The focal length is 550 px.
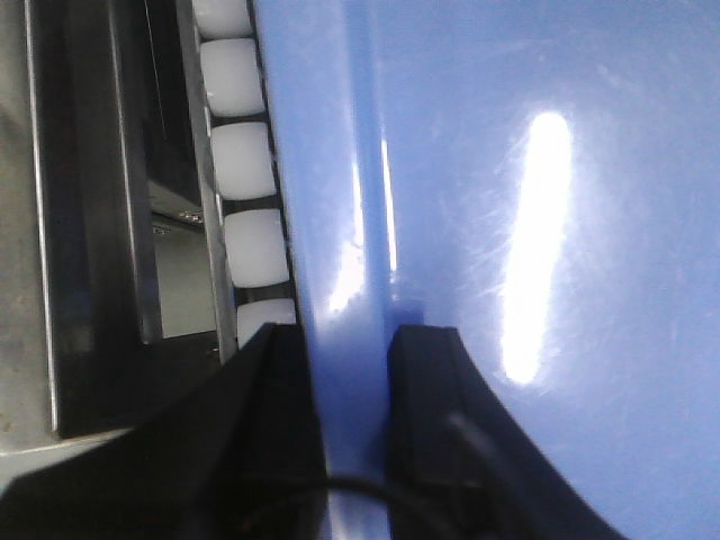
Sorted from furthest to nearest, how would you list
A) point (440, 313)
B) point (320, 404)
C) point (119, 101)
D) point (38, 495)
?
point (119, 101) → point (440, 313) → point (320, 404) → point (38, 495)

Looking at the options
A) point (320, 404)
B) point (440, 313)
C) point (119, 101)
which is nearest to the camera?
point (320, 404)

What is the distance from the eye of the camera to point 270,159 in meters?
0.190

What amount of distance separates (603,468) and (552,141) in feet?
0.258

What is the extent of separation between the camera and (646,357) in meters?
0.131

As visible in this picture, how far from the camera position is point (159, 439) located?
0.233ft

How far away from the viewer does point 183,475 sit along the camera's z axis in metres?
0.062

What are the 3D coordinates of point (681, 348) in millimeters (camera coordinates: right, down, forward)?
(79, 24, 132)

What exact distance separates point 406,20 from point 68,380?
167 mm

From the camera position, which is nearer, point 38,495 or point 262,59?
point 38,495

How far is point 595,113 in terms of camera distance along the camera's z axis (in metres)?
0.124

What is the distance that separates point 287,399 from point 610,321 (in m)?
0.081

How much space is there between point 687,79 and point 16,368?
21.4cm

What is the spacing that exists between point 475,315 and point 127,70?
0.203m

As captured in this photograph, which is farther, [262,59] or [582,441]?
[582,441]

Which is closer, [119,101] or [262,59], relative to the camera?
[262,59]

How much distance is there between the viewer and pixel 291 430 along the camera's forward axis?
0.083 metres

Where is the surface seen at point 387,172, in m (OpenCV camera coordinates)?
(0.009, -0.016, 0.126)

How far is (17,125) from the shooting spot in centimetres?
19.7

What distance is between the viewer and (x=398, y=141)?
12.7 cm

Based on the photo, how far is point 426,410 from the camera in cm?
8.2

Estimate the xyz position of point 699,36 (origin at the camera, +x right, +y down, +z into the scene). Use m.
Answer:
(0.078, -0.047, 0.125)
